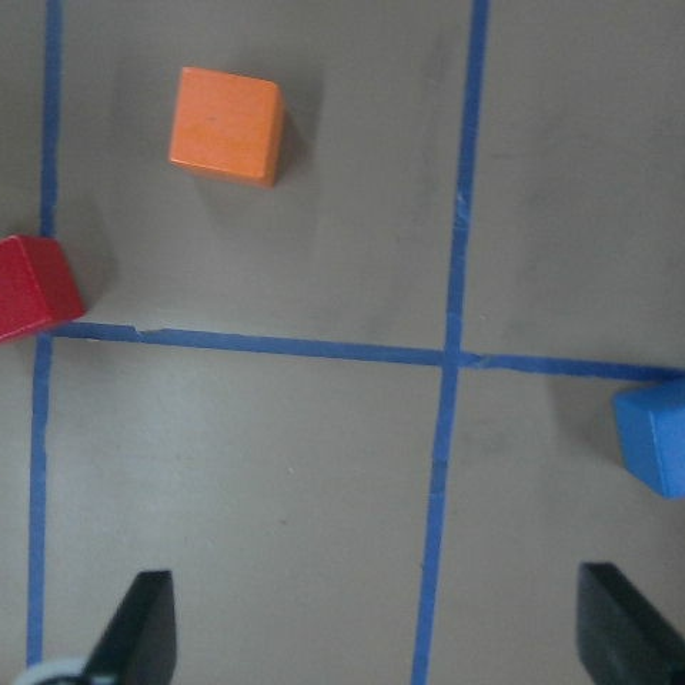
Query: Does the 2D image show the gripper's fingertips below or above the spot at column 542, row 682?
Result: Above
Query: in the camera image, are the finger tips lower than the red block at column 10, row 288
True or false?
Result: True
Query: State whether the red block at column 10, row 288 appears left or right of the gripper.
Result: Left
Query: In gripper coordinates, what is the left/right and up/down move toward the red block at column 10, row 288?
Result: Left 0.176 metres, up 0.065 metres
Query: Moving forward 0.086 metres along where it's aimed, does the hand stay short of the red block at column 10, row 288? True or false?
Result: True
